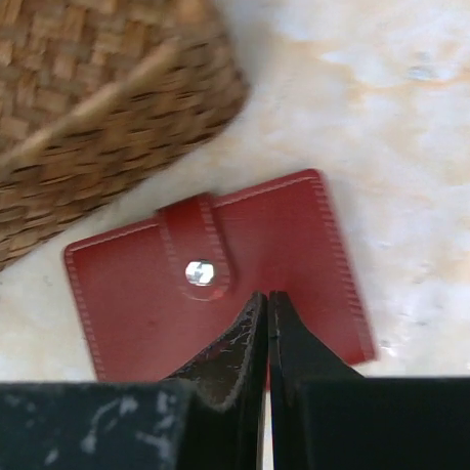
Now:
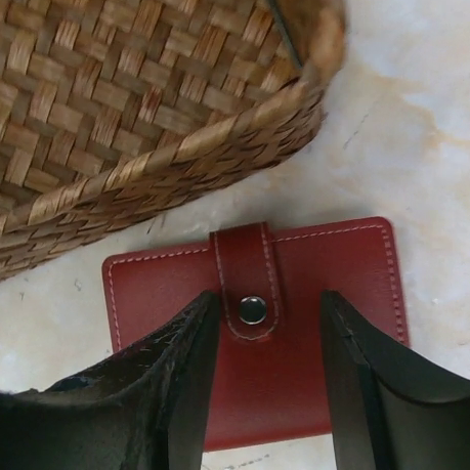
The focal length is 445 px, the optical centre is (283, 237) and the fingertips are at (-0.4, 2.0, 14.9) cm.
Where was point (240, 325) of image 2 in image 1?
[192, 288]
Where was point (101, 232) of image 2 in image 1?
[55, 224]
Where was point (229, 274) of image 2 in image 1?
[175, 243]
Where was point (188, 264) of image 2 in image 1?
[140, 241]
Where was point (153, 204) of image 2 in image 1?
[91, 187]
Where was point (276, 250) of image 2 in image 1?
[218, 215]
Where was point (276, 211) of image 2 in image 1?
[220, 183]
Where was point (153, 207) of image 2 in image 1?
[94, 191]
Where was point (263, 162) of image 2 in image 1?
[191, 135]
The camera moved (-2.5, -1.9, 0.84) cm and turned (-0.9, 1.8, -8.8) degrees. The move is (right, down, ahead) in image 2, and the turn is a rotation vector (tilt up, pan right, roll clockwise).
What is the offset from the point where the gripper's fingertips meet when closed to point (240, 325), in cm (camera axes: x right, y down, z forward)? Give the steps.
Same point in image 1: (192, 288)
Lens distortion: small
Corrected for the turn = (192, 288) rotated by (0.9, -1.8, 8.8) degrees = (171, 266)
Parallax in x = 171 - 240 = -69 px
Pixels from centre = 171 - 283 = -112 px
Depth = (focal length × move right - pixels from centre × move ahead) / parallax = (445 × (-2.5) - (-112) × 0.84) / (-69) = (-1112.5 - (-94.08)) / (-69) = -1018.42 / (-69) = 14.8 cm
Right of the camera = (x - centre x) × depth / focal length = (240 - 283) × 14.8 / 445 = -1.4 cm
Down from the camera = (y - centre y) × depth / focal length = (325 - 237) × 14.8 / 445 = 2.9 cm
Offset = (right, down, depth) - fingertips = (-1.4, 2.9, 14.8) - (-0.4, 2.0, 14.9) = (-1.0, 0.9, -0.1) cm
Between the fingers? yes
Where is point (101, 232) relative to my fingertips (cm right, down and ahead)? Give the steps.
Same point in image 1: (55, 224)
Lens distortion: small
Corrected for the turn = (55, 224) rotated by (0.9, -1.8, 8.8) degrees = (42, 180)
Parallax in x = 42 - 101 = -59 px
Pixels from centre = 42 - 283 = -241 px
Depth = (focal length × move right - pixels from centre × move ahead) / parallax = (445 × (-2.5) - (-241) × 0.84) / (-59) = (-1112.5 - (-202.44)) / (-59) = -910.06 / (-59) = 15.4 cm
Right of the camera = (x - centre x) × depth / focal length = (101 - 283) × 15.4 / 445 = -6.3 cm
Down from the camera = (y - centre y) × depth / focal length = (232 - 237) × 15.4 / 445 = -0.2 cm
Offset = (right, down, depth) - fingertips = (-6.3, -0.2, 15.4) - (-0.4, 2.0, 14.9) = (-5.9, -2.2, 0.5) cm
Between the fingers? no
